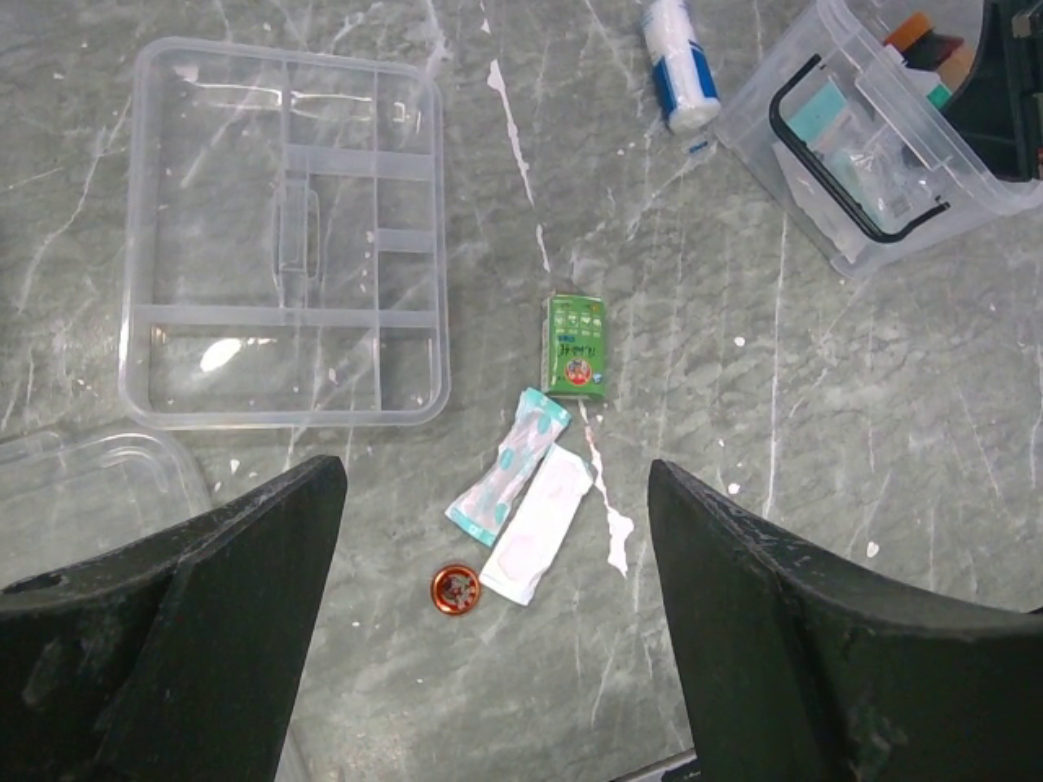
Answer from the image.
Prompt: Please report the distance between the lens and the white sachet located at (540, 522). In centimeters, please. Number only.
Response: 35.1

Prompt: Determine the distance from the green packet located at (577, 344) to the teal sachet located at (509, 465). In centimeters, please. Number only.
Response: 7.8

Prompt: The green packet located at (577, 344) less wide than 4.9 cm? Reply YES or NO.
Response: YES

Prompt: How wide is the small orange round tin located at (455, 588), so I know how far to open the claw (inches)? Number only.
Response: 1.0

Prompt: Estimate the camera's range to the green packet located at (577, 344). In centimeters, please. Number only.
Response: 36.0

